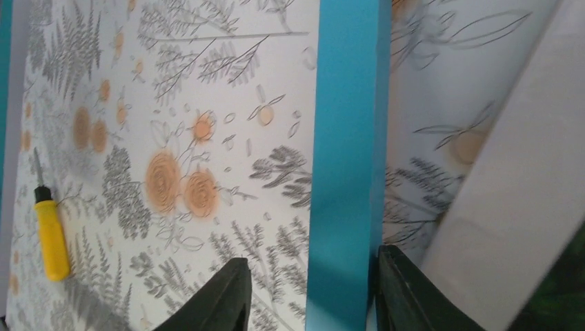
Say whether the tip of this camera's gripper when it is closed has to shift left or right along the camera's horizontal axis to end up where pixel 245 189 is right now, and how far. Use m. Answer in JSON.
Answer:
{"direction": "left", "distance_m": 0.026}

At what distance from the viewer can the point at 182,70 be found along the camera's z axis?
18.4 centimetres

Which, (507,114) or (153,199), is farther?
(153,199)

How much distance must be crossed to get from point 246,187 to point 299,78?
59 mm

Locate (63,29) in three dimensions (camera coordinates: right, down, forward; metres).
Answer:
(-0.242, -0.145, 0.307)

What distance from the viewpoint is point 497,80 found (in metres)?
0.09

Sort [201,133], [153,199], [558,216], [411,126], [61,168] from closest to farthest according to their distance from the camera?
1. [558,216]
2. [411,126]
3. [201,133]
4. [153,199]
5. [61,168]

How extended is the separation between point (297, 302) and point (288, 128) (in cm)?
7.8

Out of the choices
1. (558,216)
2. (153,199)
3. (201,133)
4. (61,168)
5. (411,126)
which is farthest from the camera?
(61,168)

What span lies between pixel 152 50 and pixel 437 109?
0.630ft

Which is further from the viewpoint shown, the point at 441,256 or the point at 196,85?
the point at 196,85

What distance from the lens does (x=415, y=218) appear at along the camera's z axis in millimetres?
103

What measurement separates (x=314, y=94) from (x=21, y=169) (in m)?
0.46

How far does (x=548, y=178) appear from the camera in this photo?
8.1 cm

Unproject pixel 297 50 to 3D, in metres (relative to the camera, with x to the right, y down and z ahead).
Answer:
(0.002, -0.053, 0.133)

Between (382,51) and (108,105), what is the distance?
23.6cm

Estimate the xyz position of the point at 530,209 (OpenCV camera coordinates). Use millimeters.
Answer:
(67, 12, 83)

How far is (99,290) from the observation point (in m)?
0.25

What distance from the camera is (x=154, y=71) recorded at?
203 millimetres

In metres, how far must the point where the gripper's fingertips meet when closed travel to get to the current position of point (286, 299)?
0.05

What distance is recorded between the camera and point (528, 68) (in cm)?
8.4

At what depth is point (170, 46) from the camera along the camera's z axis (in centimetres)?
19.2

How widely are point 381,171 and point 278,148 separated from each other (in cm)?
5.6

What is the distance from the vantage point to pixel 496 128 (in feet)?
0.29

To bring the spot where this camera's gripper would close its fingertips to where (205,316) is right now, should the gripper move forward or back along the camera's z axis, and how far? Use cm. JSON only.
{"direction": "back", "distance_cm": 3.8}

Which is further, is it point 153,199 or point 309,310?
point 153,199

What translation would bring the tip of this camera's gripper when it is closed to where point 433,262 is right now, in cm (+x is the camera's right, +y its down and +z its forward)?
(4.5, -0.2, 0.3)
